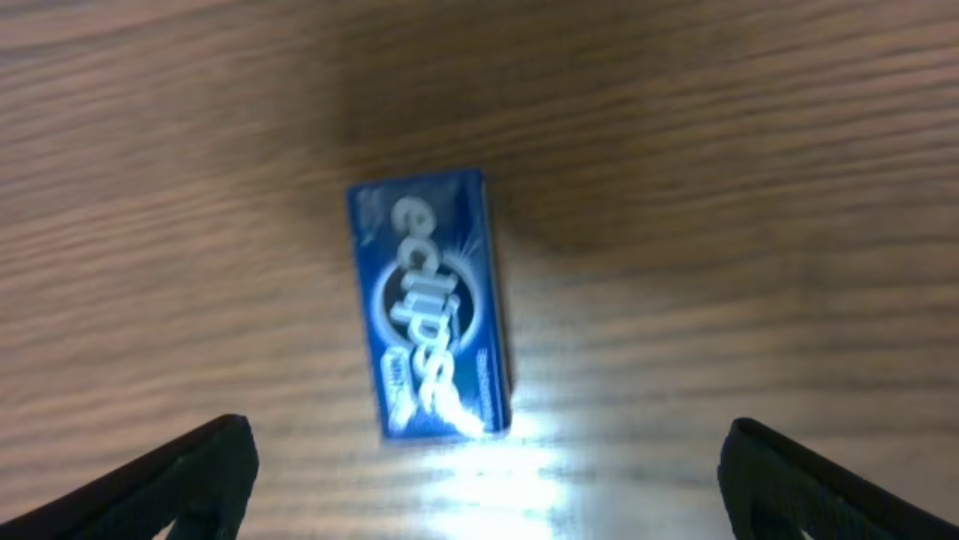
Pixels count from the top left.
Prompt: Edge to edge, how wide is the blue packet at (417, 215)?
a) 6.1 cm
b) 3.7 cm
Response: b

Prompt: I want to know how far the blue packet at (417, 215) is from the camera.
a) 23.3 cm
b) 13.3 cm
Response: b

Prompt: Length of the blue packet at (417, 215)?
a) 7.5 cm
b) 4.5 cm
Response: a

